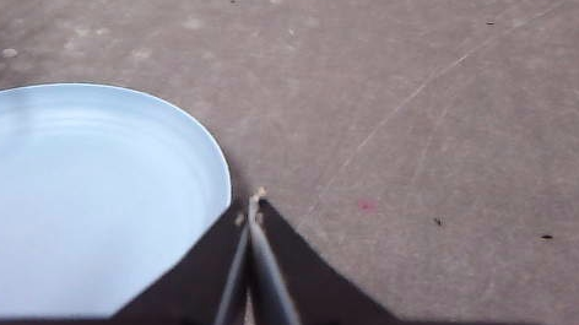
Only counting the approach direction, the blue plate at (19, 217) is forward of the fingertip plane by 13 centimetres.
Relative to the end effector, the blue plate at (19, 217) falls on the left.
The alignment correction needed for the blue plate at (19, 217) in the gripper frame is 12 centimetres left and 8 centimetres down.
